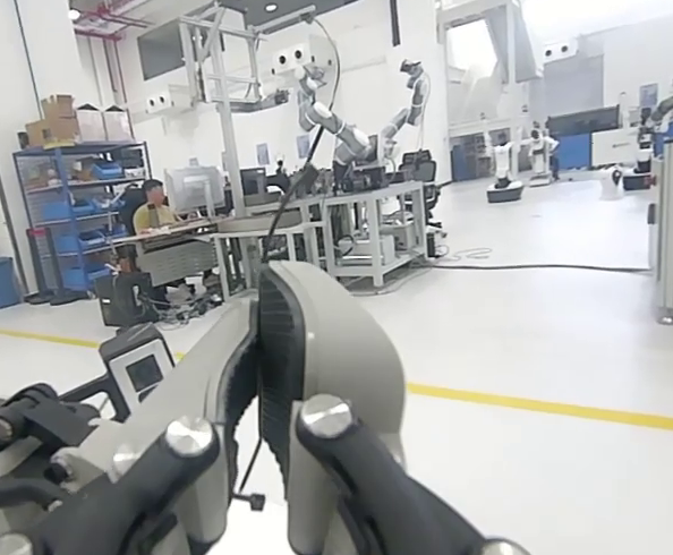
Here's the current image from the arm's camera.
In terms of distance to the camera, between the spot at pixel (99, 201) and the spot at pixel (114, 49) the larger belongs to the spot at pixel (114, 49).
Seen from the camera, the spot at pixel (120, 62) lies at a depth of 6.96 meters.
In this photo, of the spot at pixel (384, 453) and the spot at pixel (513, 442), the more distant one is the spot at pixel (513, 442).
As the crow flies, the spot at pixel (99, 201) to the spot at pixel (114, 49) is 3.74 meters.
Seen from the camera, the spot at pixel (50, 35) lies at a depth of 4.14 meters.
